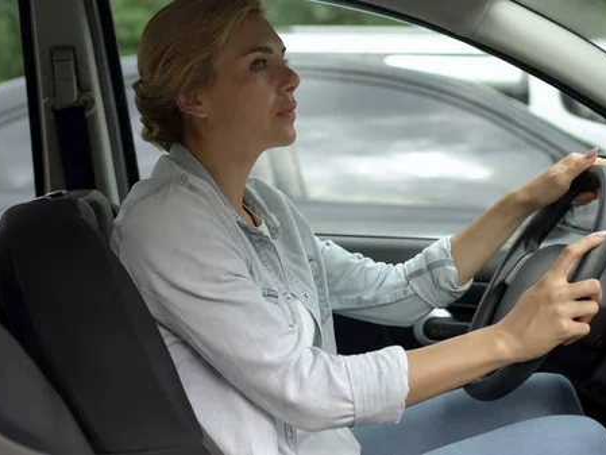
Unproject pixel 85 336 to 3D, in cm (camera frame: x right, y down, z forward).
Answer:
(-31, 16, 145)

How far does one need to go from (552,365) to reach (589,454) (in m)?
0.29

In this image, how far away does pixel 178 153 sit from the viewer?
1.70m

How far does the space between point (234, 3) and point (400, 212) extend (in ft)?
4.56

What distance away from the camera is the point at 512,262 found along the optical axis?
1.85 m

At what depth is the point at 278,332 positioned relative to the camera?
149 cm

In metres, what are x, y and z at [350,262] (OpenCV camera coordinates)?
(0.10, 0.07, 2.07)

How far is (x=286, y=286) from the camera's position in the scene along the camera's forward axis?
1.71 m

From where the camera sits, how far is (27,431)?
134 cm

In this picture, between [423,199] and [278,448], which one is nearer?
[278,448]

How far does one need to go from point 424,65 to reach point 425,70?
0.06 feet

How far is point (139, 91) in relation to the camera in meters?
1.78

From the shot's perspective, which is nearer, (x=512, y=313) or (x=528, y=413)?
(x=512, y=313)

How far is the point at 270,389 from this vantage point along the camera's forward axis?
146cm

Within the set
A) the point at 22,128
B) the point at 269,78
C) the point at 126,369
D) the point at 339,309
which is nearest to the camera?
the point at 126,369

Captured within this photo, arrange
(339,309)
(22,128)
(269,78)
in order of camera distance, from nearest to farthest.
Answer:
(269,78)
(339,309)
(22,128)

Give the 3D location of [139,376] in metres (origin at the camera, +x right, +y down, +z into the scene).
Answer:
(-0.23, 0.21, 1.45)

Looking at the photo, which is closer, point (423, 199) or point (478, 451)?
point (478, 451)

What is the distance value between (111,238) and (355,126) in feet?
5.84

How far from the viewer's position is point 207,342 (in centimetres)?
148

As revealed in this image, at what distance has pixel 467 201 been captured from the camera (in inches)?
121

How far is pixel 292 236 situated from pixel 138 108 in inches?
14.7

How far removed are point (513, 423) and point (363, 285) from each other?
412mm
